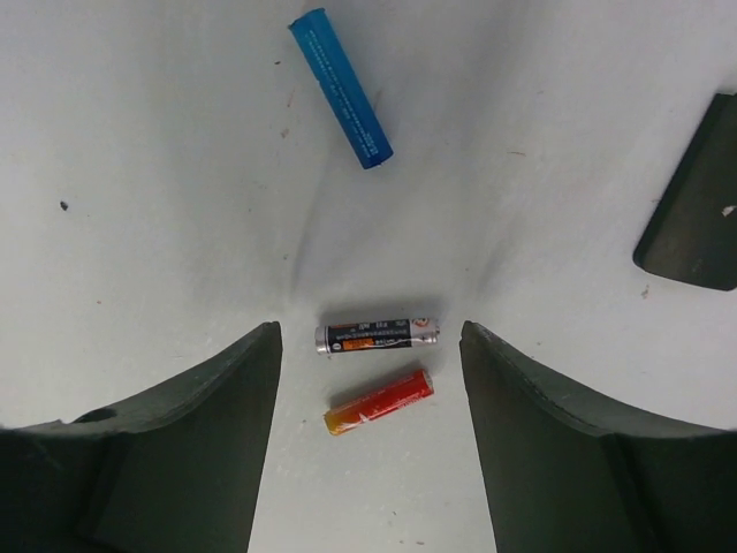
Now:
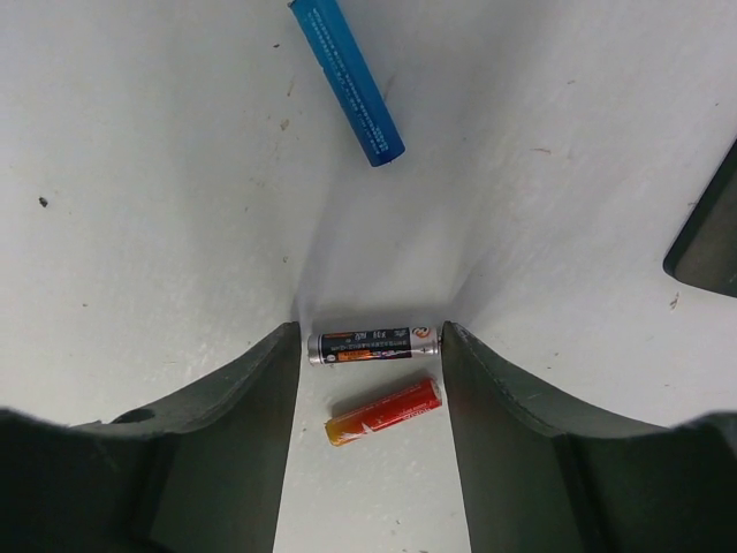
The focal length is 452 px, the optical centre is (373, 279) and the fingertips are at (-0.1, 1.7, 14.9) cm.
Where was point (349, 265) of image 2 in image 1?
[345, 260]
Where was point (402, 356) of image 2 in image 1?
[401, 345]
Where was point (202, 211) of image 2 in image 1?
[209, 213]
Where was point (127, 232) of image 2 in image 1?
[140, 233]
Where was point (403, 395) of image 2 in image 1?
[397, 385]
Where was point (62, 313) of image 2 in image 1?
[77, 311]
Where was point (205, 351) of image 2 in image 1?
[210, 345]
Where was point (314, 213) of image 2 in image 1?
[312, 213]
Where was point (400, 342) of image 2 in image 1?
[400, 331]
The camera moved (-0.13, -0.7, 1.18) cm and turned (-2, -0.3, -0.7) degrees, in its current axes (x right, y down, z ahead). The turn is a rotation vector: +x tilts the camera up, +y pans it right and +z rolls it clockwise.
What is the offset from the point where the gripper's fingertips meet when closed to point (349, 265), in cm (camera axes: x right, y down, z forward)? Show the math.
Match in image 1: (345, 260)
Lens distortion: small
Without the rotation = (345, 260) rotated by (2, 0.3, 0.7) degrees = (348, 244)
Shift in y = 244 − 265 = -21 px
Pixels from centre = 244 − 279 = -35 px
Depth = (focal length × move down − pixels from centre × move ahead) ÷ shift = (452 × (-0.7) − (-35) × 1.18) ÷ (-21) = (-316.4 − (-41.3)) ÷ (-21) = -275.1 ÷ (-21) = 13.1 cm
Right of the camera = (x − centre x) × depth ÷ focal length = (349 − 373) × 13.1 ÷ 452 = -0.7 cm
Down from the camera = (y − centre y) × depth ÷ focal length = (265 − 279) × 13.1 ÷ 452 = -0.4 cm
From the fingertips = (right, down, depth) − fingertips = (-0.7, -0.4, 13.1) − (-0.1, 1.7, 14.9) = (-0.6, -2.1, -1.8) cm
Between the fingers? no
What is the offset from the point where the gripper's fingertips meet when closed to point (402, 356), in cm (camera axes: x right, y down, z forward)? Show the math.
Match in image 1: (401, 345)
Lens distortion: small
Without the rotation = (401, 345) rotated by (2, 0.3, 0.7) degrees = (403, 329)
Shift in y = 329 − 356 = -27 px
Pixels from centre = 329 − 279 = 50 px
Depth = (focal length × move down − pixels from centre × move ahead) ÷ shift = (452 × (-0.7) − 50 × 1.18) ÷ (-27) = (-316.4 − 59) ÷ (-27) = -375.4 ÷ (-27) = 13.9 cm
Right of the camera = (x − centre x) × depth ÷ focal length = (402 − 373) × 13.9 ÷ 452 = 0.9 cm
Down from the camera = (y − centre y) × depth ÷ focal length = (356 − 279) × 13.9 ÷ 452 = 2.4 cm
From the fingertips = (right, down, depth) − fingertips = (0.9, 2.4, 13.9) − (-0.1, 1.7, 14.9) = (1.0, 0.7, -1.0) cm
Between the fingers? yes
